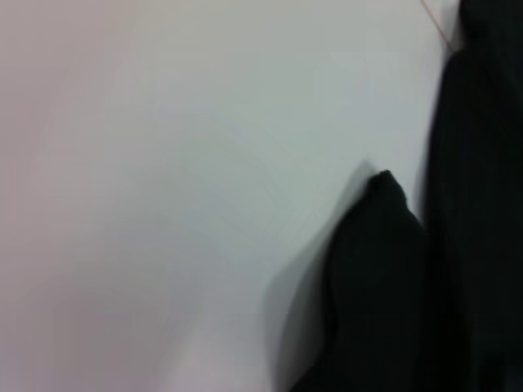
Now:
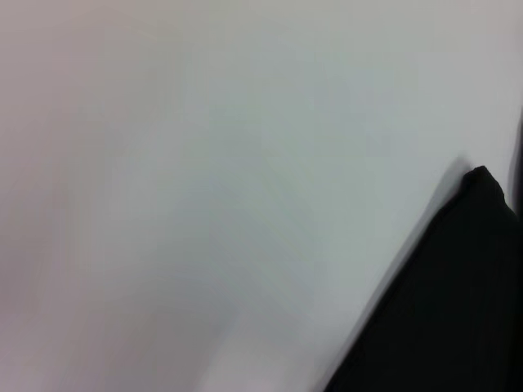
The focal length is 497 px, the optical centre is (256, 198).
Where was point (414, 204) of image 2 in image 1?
[322, 203]
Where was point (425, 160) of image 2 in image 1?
[333, 160]
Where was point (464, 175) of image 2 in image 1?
[369, 178]
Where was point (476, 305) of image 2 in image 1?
[380, 307]
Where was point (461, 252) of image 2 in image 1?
[366, 254]
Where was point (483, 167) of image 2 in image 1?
[387, 171]
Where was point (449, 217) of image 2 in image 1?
[355, 218]
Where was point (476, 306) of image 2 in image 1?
[380, 309]
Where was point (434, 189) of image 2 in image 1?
[341, 189]
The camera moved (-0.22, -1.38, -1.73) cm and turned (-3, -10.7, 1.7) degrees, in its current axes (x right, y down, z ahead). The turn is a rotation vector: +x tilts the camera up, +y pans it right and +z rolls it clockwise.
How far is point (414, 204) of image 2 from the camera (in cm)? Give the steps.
Same point in image 1: (322, 203)
Lens distortion: small
Corrected for the turn = (322, 203) rotated by (3, 10.7, -1.7) degrees = (420, 173)
Disparity in y = 173 − 204 = -31 px
Pixels from centre = 173 − 198 = -25 px
Depth = (focal length × move down − pixels from centre × move ahead) / disparity = (497 × (-1.38) − (-25) × (-1.73)) / (-31) = (-685.86 − 43.25) / (-31) = -729.11 / (-31) = 23.5 cm
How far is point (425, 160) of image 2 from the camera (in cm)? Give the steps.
Same point in image 1: (333, 160)
Lens distortion: small
Corrected for the turn = (333, 160) rotated by (3, 10.7, -1.7) degrees = (431, 127)
Disparity in y = 127 − 160 = -33 px
Pixels from centre = 127 − 198 = -71 px
Depth = (focal length × move down − pixels from centre × move ahead) / disparity = (497 × (-1.38) − (-71) × (-1.73)) / (-33) = (-685.86 − 122.83) / (-33) = -808.69 / (-33) = 24.5 cm
